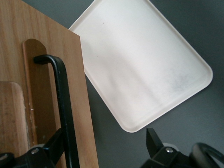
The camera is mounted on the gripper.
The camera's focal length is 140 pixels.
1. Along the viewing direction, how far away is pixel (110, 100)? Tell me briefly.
In camera coordinates, pixel (110, 100) has a depth of 408 mm.
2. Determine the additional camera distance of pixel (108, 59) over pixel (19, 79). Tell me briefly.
Depth-wise, pixel (108, 59) exceeds pixel (19, 79) by 270 mm.
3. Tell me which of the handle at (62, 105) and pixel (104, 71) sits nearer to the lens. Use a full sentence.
Of the handle at (62, 105) and pixel (104, 71), the lower depth value goes to the handle at (62, 105).
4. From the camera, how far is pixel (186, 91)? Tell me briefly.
Measured from the camera, pixel (186, 91) is 336 mm away.
